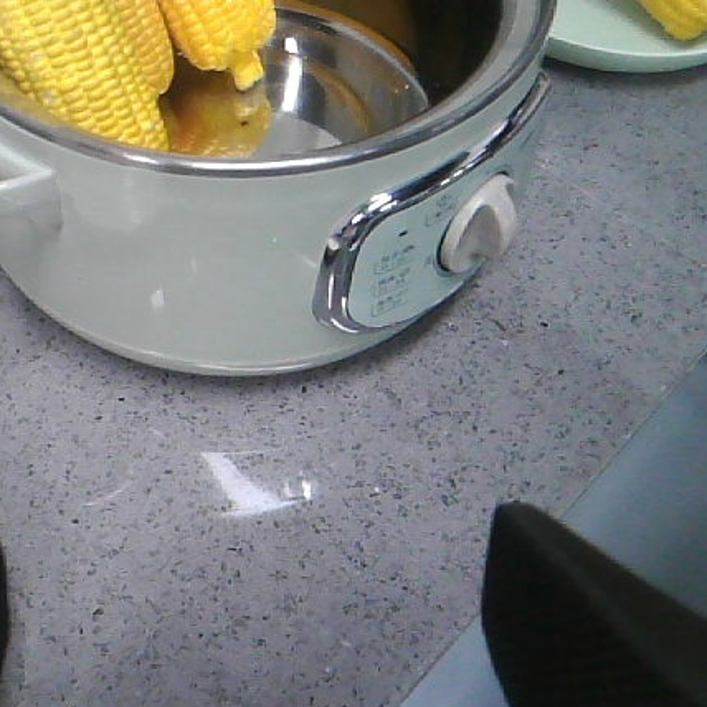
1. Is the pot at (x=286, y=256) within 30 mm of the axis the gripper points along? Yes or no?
Yes
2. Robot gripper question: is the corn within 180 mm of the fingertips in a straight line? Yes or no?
No
